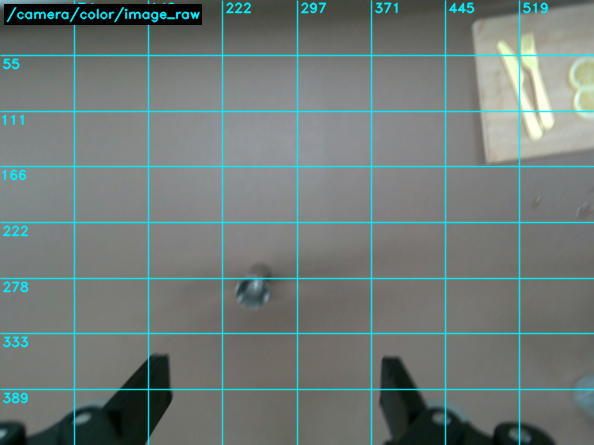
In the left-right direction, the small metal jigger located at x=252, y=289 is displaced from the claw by 61 mm left.
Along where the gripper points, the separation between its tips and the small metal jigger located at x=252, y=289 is 374 mm.
